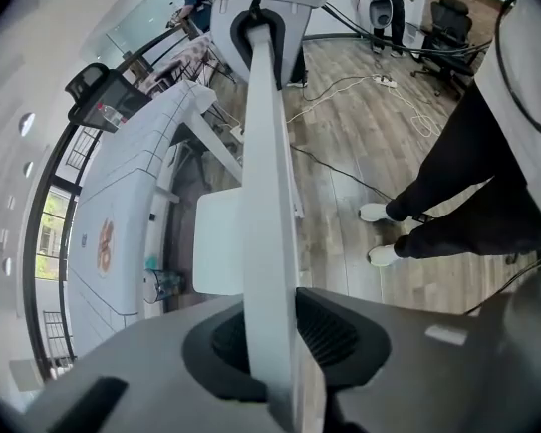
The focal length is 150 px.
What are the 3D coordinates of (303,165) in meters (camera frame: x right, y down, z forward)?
(0.230, -0.364, 1.018)

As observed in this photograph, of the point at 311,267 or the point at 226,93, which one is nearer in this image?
the point at 311,267

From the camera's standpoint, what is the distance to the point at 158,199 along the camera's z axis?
1.183 metres

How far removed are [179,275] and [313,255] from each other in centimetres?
98.9

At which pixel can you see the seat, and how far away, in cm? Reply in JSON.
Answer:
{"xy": [215, 240], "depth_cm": 54.6}

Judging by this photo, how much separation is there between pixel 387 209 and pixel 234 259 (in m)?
0.798

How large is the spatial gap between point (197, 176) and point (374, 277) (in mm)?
1506

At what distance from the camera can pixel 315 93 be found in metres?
1.203

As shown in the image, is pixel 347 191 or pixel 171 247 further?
pixel 171 247

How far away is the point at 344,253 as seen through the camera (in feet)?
2.603

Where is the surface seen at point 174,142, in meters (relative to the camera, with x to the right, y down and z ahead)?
(-0.559, -0.433, 0.751)

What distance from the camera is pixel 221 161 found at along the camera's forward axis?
75.5 centimetres

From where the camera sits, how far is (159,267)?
103.3cm

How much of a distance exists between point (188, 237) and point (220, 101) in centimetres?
163.7

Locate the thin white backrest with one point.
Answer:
(264,165)

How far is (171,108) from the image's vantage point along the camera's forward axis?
34.9 centimetres

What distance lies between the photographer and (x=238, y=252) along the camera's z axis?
0.512 m

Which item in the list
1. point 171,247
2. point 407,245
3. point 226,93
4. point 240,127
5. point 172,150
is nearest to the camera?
point 407,245

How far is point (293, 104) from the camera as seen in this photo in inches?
48.22
